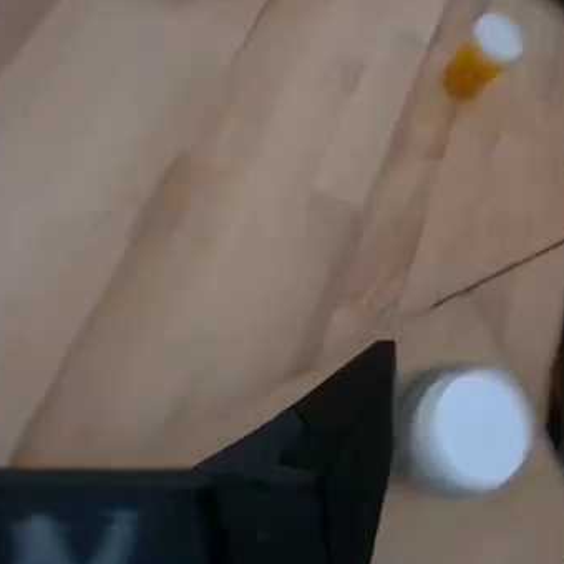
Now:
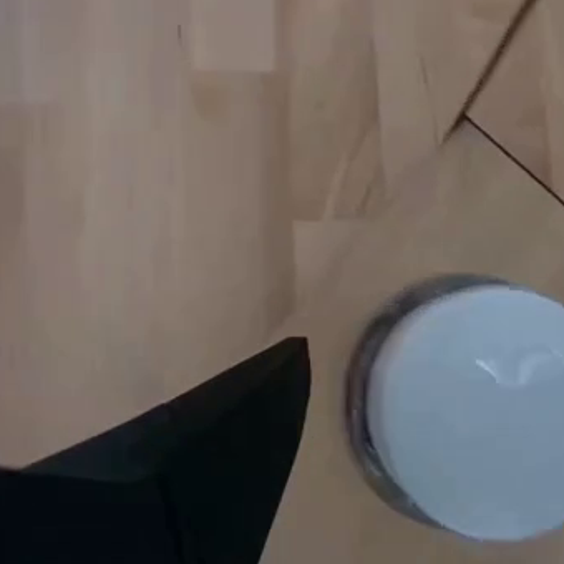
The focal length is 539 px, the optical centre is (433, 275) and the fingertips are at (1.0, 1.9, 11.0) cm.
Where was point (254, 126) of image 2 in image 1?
[335, 237]
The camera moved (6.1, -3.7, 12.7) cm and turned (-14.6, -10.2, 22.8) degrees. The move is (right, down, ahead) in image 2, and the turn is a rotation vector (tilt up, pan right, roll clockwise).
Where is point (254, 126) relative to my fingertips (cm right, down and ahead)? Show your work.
In image 1: (335, 237)
Lens distortion: small
Corrected for the turn = (335, 237) rotated by (14.6, 10.2, -22.8) degrees = (393, 123)
Shift in x = 393 - 254 = 139 px
Pixels from centre = 393 - 433 = -40 px
Depth = (focal length * move right - pixels from centre * move ahead) / shift = (539 * 6.1 - (-40) * 12.7) / 139 = (3287.9 - (-508)) / 139 = 3795.9 / 139 = 27.3 cm
Right of the camera = (x - centre x) * depth / focal length = (254 - 433) * 27.3 / 539 = -9.1 cm
Down from the camera = (y - centre y) * depth / focal length = (126 - 275) * 27.3 / 539 = -7.5 cm
From the fingertips = (right, down, depth) - fingertips = (-9.1, -7.5, 27.3) - (1.0, 1.9, 11.0) = (-10.1, -9.4, 16.3) cm
Between the fingers? no
